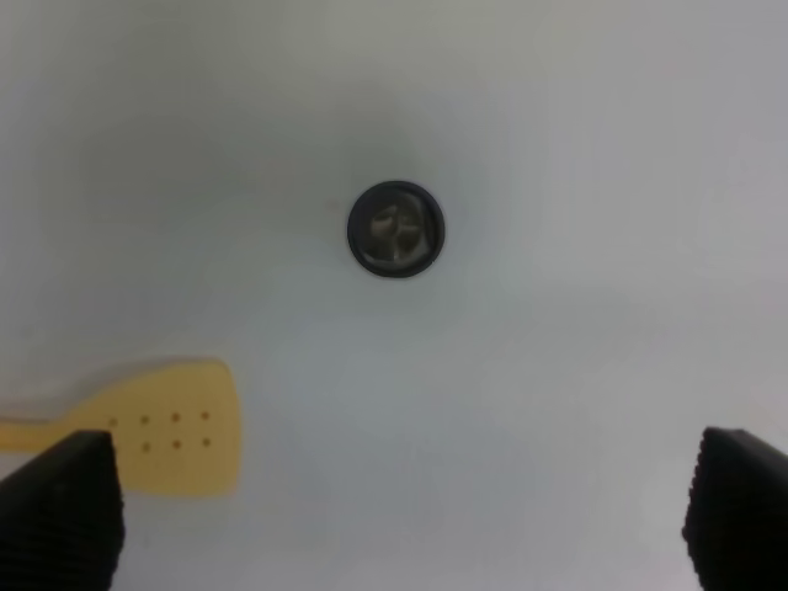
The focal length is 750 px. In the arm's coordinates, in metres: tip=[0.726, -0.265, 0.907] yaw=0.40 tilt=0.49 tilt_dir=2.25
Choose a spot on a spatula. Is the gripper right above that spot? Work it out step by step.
Spatula: pixel (170, 418)
Spot straight below the gripper: (448, 412)
Offset right in the image ≈ -0.099 m
Offset up in the image ≈ -0.003 m
Image right, in the arm's axes = (cos(yaw), sin(yaw)) = (cos(0.40), sin(0.40)) = (0.921, 0.389)
Image up, in the arm's axes = (-sin(yaw), cos(yaw)) = (-0.389, 0.921)
Move = offset right · image right + offset up · image up = -0.099 · (0.921, 0.389) + (-0.003) · (-0.389, 0.921) = (-0.090, -0.041) m
Goal = tip + move = (0.726, -0.265) + (-0.090, -0.041) = (0.636, -0.306) m
Length of the move = √((-0.090)² + (-0.041)²) = 0.099 m
Lined up (within 0.02 m)? 0.099 ≥ 0.02, so no
